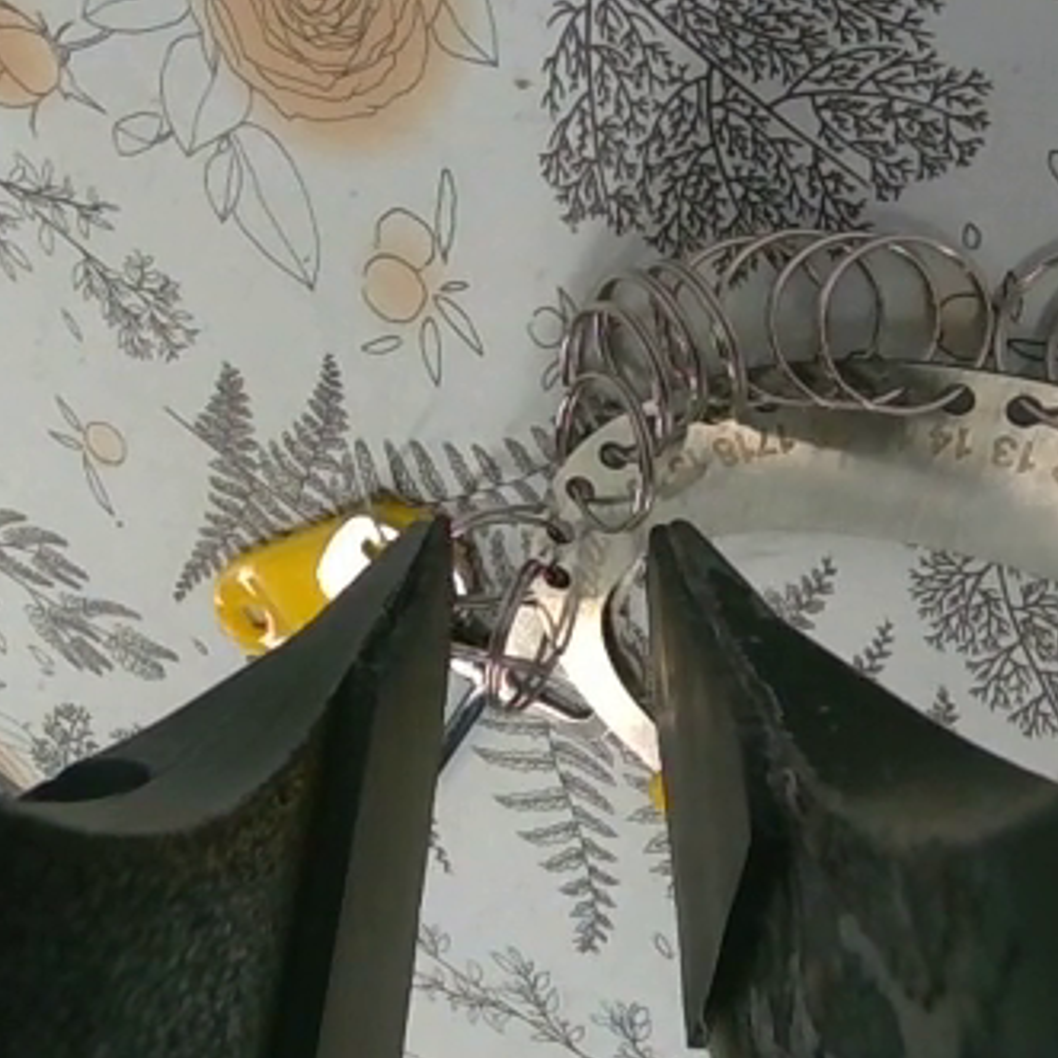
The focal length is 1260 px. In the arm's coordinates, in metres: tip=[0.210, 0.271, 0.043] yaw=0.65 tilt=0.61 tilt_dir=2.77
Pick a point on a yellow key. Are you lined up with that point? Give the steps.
Yellow key: at (273, 589)
Spot straight below the gripper: (634, 442)
Error right in the image ≈ -0.062 m
Error up in the image ≈ -0.036 m
Image right, in the arm's axes = (cos(yaw), sin(yaw)) = (cos(0.65), sin(0.65)) = (0.796, 0.605)
Image up, in the arm's axes = (-sin(yaw), cos(yaw)) = (-0.605, 0.796)
Move = error right × image right + error up × image up = -0.062 × (0.796, 0.605) + (-0.036) × (-0.605, 0.796) = (-0.028, -0.066) m
Goal = tip + move = (0.210, 0.271) + (-0.028, -0.066) = (0.182, 0.205) m
Distance to move = √((-0.028)² + (-0.066)²) = 0.072 m
Lined up (within 0.02 m)? 0.072 ≥ 0.02, so no
